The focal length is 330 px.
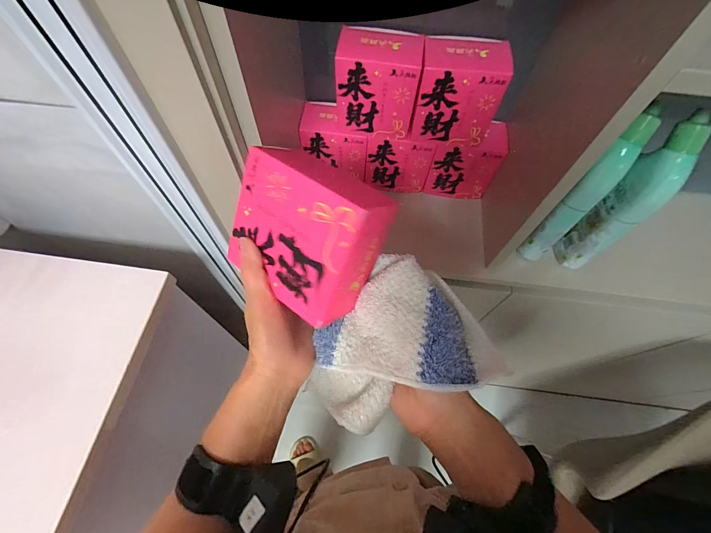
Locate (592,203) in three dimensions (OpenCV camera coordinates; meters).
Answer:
(0.292, -0.078, 0.409)

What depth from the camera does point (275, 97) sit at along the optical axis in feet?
1.58

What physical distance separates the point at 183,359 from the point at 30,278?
0.21 metres

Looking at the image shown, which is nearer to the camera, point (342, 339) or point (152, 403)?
point (342, 339)

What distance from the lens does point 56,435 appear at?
0.40 m

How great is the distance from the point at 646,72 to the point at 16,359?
687 mm

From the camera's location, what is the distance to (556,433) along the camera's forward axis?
152.9 cm

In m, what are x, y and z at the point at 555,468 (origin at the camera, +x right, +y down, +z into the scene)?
(0.513, 0.518, 0.852)

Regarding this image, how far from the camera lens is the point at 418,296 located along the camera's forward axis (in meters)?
0.26

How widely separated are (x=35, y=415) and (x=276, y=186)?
422 mm

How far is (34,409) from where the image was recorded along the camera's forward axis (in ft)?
1.29

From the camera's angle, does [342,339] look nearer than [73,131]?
Yes

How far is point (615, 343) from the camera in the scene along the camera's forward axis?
1.00 metres

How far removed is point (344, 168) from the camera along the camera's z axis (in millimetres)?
546

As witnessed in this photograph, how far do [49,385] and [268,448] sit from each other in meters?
0.33

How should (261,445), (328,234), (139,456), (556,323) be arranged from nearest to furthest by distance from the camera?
1. (328,234)
2. (261,445)
3. (139,456)
4. (556,323)

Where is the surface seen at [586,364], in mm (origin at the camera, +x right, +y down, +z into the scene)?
(800, 340, 1152)

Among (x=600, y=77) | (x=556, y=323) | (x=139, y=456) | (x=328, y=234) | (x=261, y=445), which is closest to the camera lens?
(x=328, y=234)

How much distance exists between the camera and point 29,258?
1.427ft

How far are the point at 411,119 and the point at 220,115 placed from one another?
262 mm

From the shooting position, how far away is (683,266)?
1197 millimetres

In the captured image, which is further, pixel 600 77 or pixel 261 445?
pixel 600 77

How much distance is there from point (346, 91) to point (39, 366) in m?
0.51
